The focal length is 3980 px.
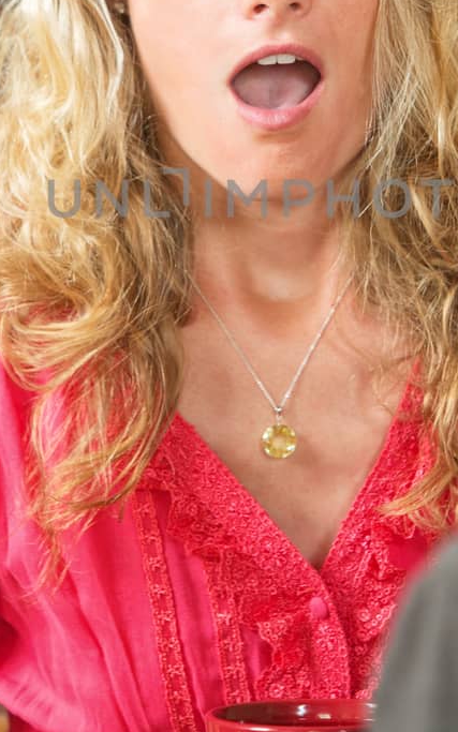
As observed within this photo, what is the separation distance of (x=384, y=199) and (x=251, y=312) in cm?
12

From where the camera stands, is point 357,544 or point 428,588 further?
point 357,544

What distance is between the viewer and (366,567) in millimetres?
2554

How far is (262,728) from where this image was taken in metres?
2.01

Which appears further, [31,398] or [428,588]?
[31,398]

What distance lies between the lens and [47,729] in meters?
2.55

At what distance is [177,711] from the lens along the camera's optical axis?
2497mm

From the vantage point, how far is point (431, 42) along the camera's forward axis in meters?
2.68

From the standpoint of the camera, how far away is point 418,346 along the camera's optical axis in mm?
2725

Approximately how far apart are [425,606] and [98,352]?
3.67 ft

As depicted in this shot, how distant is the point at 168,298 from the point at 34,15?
21 centimetres

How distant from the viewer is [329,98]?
8.38 feet

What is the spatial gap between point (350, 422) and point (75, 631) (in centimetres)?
29

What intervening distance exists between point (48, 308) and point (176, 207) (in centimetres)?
19

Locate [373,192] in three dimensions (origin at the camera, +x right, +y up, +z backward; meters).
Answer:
(0.10, 0.12, -2.77)

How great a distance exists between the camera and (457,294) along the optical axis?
2719 millimetres

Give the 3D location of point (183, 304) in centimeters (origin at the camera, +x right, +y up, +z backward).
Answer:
(-3, 4, -271)

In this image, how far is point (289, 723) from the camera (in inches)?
82.8

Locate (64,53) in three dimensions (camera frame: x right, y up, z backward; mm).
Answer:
(-110, 209, -2658)

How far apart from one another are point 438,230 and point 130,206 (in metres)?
0.23

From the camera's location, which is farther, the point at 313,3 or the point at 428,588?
the point at 313,3
